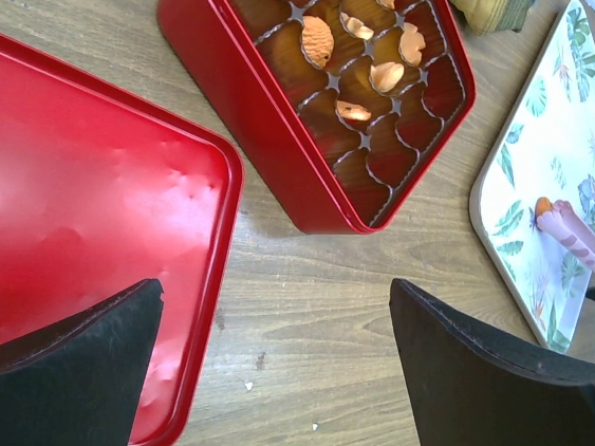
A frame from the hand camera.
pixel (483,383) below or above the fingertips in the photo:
below
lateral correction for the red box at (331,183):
right
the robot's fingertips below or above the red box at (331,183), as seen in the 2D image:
below
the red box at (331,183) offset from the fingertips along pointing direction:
0.096 m
